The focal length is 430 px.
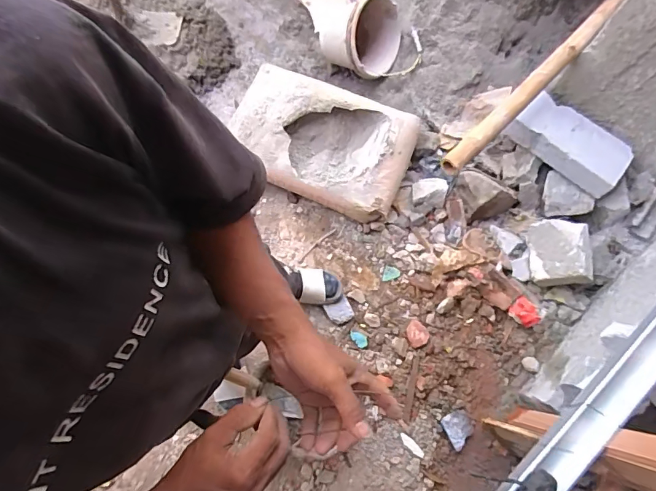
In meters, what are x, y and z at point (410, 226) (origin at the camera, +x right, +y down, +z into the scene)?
(0.276, -0.065, 1.458)

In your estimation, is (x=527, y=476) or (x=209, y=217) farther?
(x=527, y=476)

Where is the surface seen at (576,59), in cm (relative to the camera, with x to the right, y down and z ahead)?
(78.1, -58.6, 135.8)

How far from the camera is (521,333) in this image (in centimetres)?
133.3

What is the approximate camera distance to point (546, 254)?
4.347ft

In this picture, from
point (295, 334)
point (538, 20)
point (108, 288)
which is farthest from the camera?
point (538, 20)

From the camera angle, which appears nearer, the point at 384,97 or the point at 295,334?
the point at 295,334

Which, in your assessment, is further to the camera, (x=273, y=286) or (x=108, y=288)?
(x=273, y=286)

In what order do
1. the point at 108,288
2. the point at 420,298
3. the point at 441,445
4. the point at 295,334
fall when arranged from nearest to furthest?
the point at 108,288
the point at 295,334
the point at 441,445
the point at 420,298

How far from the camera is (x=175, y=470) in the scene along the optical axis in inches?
14.78

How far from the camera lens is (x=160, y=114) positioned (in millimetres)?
265

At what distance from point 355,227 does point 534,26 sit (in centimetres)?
96.4

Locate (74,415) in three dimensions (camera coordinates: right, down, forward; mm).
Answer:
(-153, 103, 261)

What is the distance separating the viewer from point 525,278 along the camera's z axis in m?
1.360

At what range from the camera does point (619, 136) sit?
1.398 m

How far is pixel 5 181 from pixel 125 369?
0.145m

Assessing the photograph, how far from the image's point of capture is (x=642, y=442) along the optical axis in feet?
2.251

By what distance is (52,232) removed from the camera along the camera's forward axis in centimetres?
20.5

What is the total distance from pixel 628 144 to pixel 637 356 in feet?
2.846

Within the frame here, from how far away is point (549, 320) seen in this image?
1.340 m

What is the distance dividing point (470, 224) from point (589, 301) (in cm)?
42.9

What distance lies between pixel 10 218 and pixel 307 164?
1339 mm

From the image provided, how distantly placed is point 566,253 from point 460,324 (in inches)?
14.68
